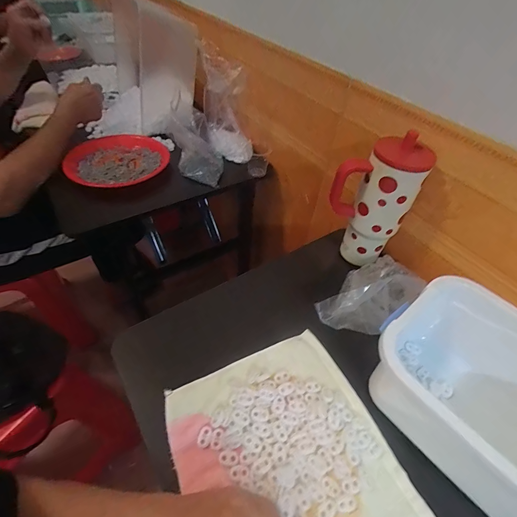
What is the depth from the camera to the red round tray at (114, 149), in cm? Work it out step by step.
Edges: (62, 165), (170, 157)
Physical size across the line of sight ≈ 27.0 cm
Size in pixels = √((170 − 62)² + (165 − 157)²) = 108 px
Focal length ≈ 300 px
Depth = focal length × physical size / size in pixels = 300 × 27.0 / 108 = 75.0 cm
